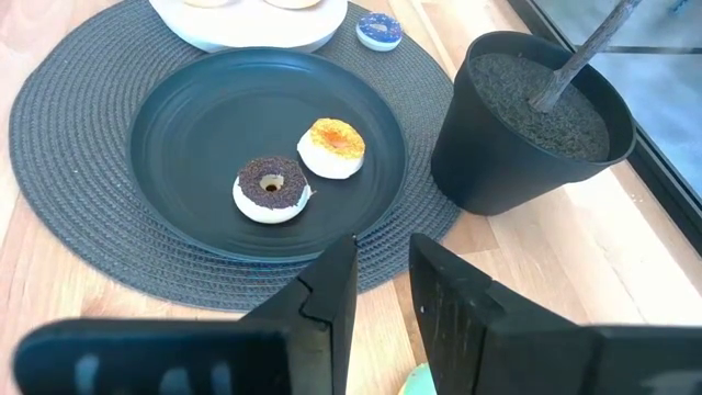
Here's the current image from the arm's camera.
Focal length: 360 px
nearer the camera, the spot at pixel <360, 115> or the round grey mat located at <66, 219> = The round grey mat located at <66, 219>.
distance from camera to the chocolate mini donut located at <270, 188> = 241 mm.
the spot at pixel <513, 309>/the spot at pixel <623, 286> farther from lens = The spot at pixel <623, 286>.
depth excess of the black plate located at <188, 121> over the spot at pixel <86, 293> = 65 mm.
3D distance between the black plate located at <188, 121> and the spot at pixel <513, 309> = 269 mm.
depth order the spot at pixel <49, 214> vs the spot at pixel <625, 264> - farther = The spot at pixel <625, 264>.
range to the spot at pixel <375, 161> = 285 mm.
